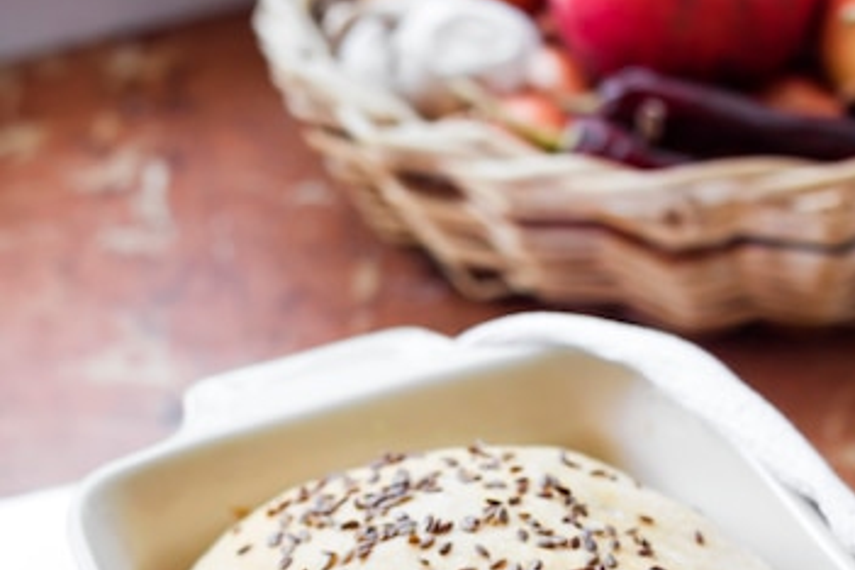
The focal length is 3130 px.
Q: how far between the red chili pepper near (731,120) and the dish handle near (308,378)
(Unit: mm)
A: Around 172 mm
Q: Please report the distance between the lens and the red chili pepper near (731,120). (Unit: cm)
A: Around 98.6 cm
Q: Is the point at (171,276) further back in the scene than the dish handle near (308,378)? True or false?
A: True
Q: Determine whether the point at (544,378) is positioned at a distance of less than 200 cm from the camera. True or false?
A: True
